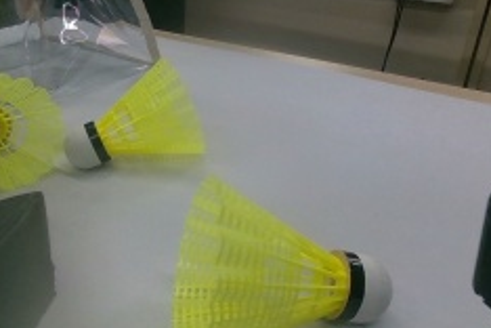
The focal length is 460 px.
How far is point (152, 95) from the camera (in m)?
0.276
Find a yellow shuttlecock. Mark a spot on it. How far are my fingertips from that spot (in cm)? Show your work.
Where the fingertips would meet: pixel (257, 213), depth ≈ 11.2 cm
Yellow shuttlecock: pixel (5, 152), depth ≈ 25.4 cm
Forward = object depth − fingertip depth = 25.4 − 11.2 = 14.2 cm
Right of the fingertips ≈ -12.9 cm
Down from the fingertips ≈ -2.3 cm
Distance = √(forward² + right² + down²) = √(14.2² + (-12.9)² + (-2.3)²) = 19.3 cm
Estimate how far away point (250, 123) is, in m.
0.347
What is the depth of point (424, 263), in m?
0.210
